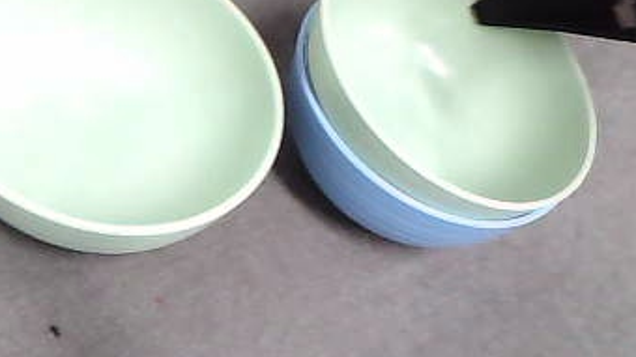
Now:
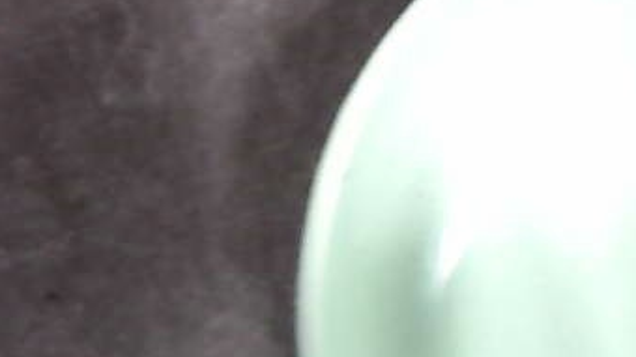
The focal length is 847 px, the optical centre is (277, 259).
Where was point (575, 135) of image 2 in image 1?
[73, 60]
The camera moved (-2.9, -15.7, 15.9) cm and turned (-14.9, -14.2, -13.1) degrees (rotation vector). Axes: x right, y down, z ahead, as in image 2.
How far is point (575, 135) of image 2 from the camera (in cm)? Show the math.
Same point in image 1: (73, 60)
Lens distortion: small
With the camera's turn undone = (73, 60) rotated by (14.9, 14.2, 13.1) degrees = (357, -207)
Shift in y = -207 − 135 = -342 px
Pixels from centre = -207 − 259 = -466 px
Depth = (focal length × move down − pixels from centre × move ahead) / shift = (847 × (-15.7) − (-466) × 15.9) / (-342) = (-13297.9 − (-7409.4)) / (-342) = -5888.5 / (-342) = 17.2 cm
